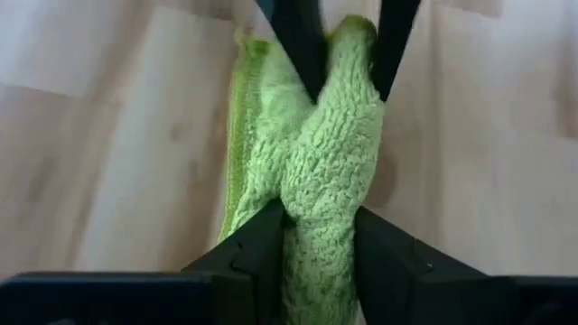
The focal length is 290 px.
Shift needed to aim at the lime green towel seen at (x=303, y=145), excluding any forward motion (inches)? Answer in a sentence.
I'd say 0.2 inches to the left and 1.2 inches up.

